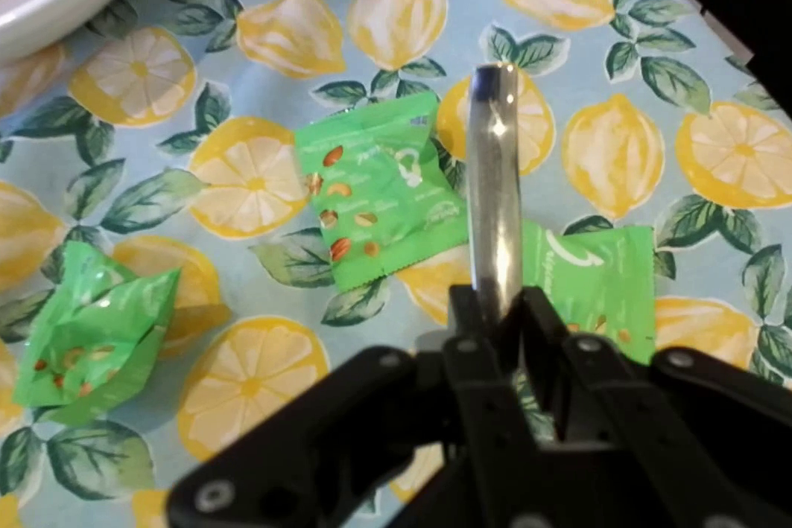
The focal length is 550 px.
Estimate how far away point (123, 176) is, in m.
0.325
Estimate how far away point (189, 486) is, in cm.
8.5
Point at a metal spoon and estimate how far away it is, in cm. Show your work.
Location: (494, 178)
Endpoints: (490, 63), (496, 325)
Apparent size = sqrt((496 - 490)^2 + (325 - 63)^2) = 262 px
Real size: about 7.7 cm
Distance from the camera = focal length * real size / apparent size = 550 * 7.7 / 262 = 16.2 cm
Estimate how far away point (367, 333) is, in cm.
29.1
